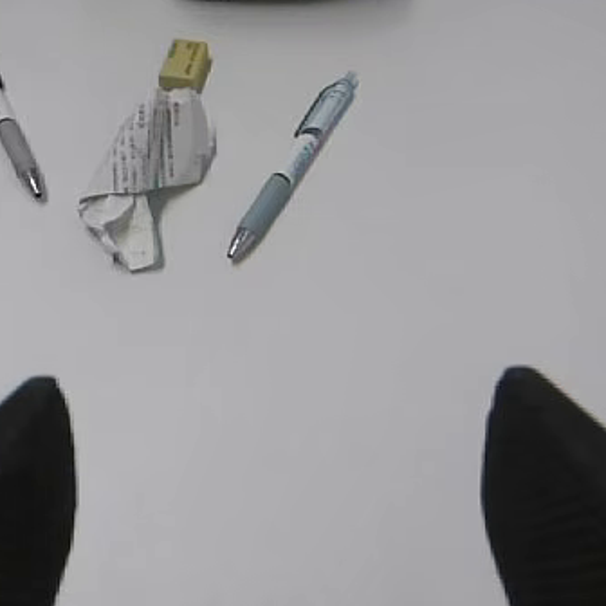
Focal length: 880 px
Prompt: Along the approach axis only, how far from the fingertips to the paper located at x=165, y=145? Reply in plain English.
Response: Projected onto the approach axis, the distance from the fingertips to the paper comes to 0.316 meters.

Prompt: Along the approach axis only, how far from the fingertips to the pen located at x=332, y=103? Reply in plain English.
Response: Projected onto the approach axis, the distance from the fingertips to the pen located at x=332, y=103 comes to 0.366 meters.

Prompt: lateral offset of the pen located at x=332, y=103 from the gripper fingers? Reply in plain English.
Response: The side offset from the fingertips to the pen located at x=332, y=103 works out to 0.032 meters to the right.

Prompt: For alignment with the paper, what lateral step should the arm take? Reply in plain English.
Response: Taken left-right from the claw, the paper is located 0.053 meters to the left.

